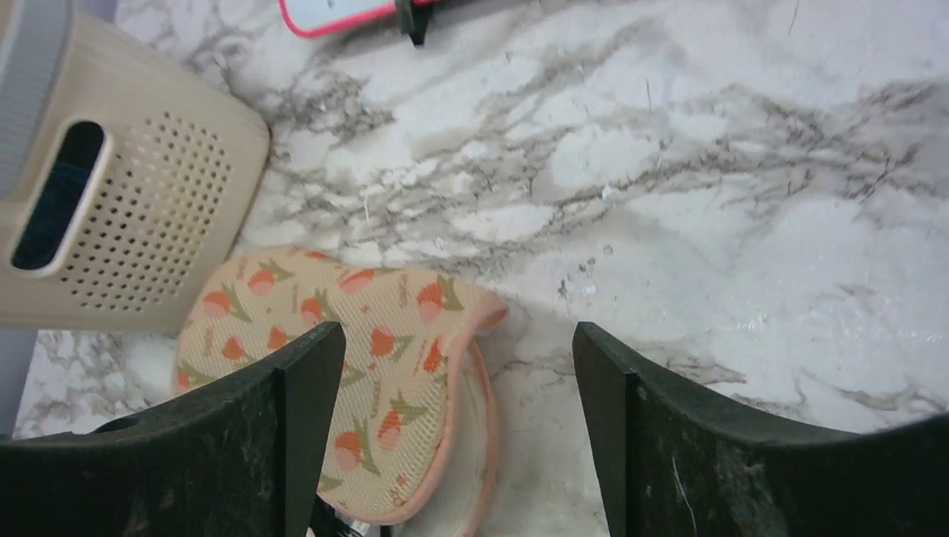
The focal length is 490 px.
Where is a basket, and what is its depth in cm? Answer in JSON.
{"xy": [133, 148], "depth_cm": 35.6}
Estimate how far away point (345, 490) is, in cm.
26.0
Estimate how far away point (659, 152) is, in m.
0.29
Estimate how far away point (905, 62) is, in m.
0.24
